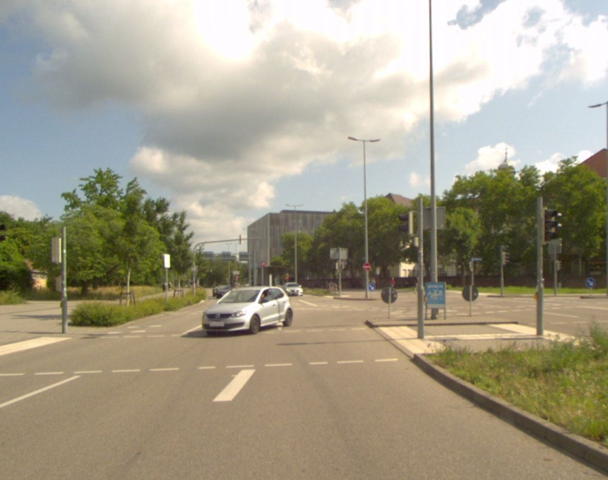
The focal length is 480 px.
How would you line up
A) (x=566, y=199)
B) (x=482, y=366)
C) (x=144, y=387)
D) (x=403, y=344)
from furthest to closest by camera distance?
(x=566, y=199), (x=403, y=344), (x=144, y=387), (x=482, y=366)

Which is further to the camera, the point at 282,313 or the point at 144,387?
the point at 282,313

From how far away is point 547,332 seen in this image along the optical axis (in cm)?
1341

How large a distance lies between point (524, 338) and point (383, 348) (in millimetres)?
3912

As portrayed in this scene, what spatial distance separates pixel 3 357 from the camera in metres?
11.7

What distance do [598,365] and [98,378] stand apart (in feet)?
28.8

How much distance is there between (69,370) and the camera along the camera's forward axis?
9805 millimetres

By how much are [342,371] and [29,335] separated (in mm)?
12257

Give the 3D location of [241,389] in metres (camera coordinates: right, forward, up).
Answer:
(-0.98, 7.43, -2.38)

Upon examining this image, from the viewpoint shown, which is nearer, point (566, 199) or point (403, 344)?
point (403, 344)

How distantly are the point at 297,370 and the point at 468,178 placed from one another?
75580 mm

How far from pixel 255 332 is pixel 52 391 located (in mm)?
7077

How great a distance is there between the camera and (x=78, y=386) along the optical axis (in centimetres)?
805

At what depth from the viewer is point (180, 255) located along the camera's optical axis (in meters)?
33.4

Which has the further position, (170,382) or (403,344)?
(403,344)

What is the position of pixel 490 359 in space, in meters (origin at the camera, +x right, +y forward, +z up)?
(3.33, 8.30, -2.14)

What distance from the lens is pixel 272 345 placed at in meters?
12.3

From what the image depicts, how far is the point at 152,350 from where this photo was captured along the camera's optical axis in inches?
485

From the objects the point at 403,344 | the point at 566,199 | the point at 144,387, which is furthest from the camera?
the point at 566,199

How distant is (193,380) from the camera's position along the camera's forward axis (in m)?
8.33

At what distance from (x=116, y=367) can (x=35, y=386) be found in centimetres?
177

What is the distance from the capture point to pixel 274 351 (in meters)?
11.3

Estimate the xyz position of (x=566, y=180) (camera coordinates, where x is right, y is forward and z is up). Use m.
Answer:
(36.37, 66.68, 7.95)
